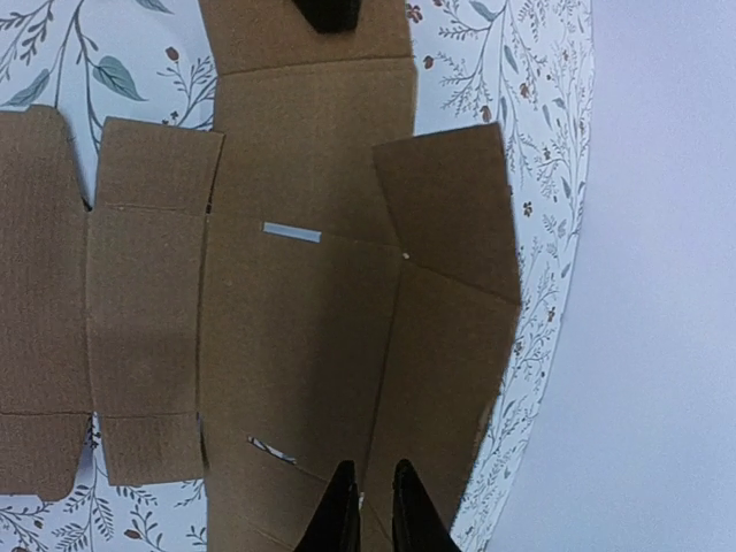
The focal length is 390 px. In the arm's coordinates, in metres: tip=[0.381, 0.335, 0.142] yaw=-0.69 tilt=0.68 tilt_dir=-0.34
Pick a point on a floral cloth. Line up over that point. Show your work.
Floral cloth: pixel (510, 62)
Going straight down, the gripper lands at: (247, 361)
Gap right in the picture: about 0.269 m
Gap up in the picture: about 0.193 m
Picture right, in the arm's axes = (cos(yaw), sin(yaw)) = (cos(-0.69), sin(-0.69)) = (0.771, -0.637)
Picture up, in the arm's axes = (-sin(yaw), cos(yaw)) = (0.637, 0.771)
Move = gap right * picture right + gap up * picture up = 0.269 * (0.771, -0.637) + 0.193 * (0.637, 0.771) = (0.330, -0.023) m
Goal = tip + move = (0.381, 0.335) + (0.330, -0.023) = (0.711, 0.312) m
Length of the move = sqrt(0.330^2 + (-0.023)^2) = 0.331 m
Lined up before the move (within 0.02 m)? 0.331 >= 0.02, so no
